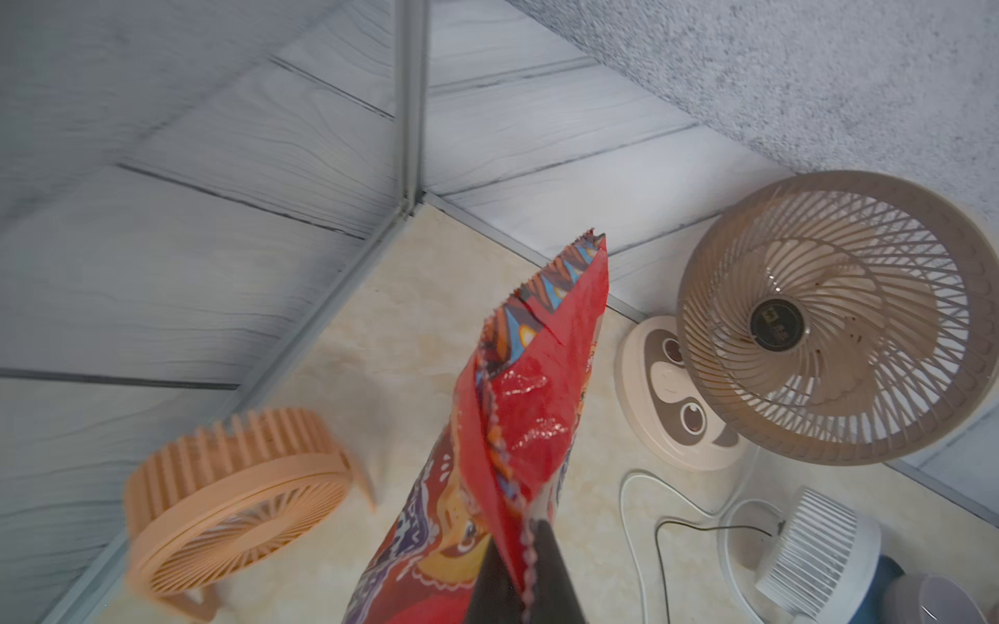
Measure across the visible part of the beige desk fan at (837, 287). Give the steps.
Actual size ≈ 22.6 cm
Opposite edges: (837, 171), (837, 465)
Size in pixels = 465 - 171 = 294 px
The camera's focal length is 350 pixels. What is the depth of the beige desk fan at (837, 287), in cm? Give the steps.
Depth = focal length × actual size / size in pixels = 350 × 22.6 / 294 = 26.9 cm
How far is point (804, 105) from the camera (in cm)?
32.3
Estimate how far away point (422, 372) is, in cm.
41.8
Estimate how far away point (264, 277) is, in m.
0.351
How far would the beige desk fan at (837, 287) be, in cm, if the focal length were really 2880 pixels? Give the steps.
Depth = focal length × actual size / size in pixels = 2880 × 22.6 / 294 = 221.4 cm
